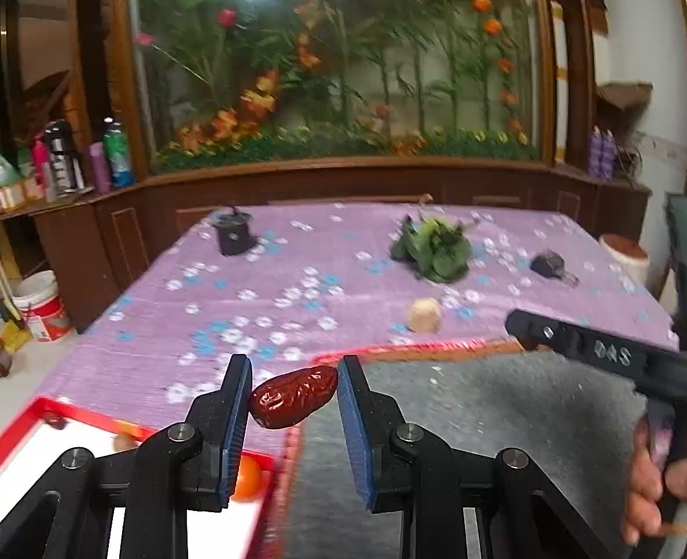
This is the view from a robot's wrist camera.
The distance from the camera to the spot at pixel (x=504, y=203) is 146.0 cm.
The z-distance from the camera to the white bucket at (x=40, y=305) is 136.8 cm.
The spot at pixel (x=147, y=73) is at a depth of 119.3 cm.
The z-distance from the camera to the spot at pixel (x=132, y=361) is 35.5 cm.
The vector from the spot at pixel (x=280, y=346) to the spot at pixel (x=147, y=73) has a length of 148.0 cm.
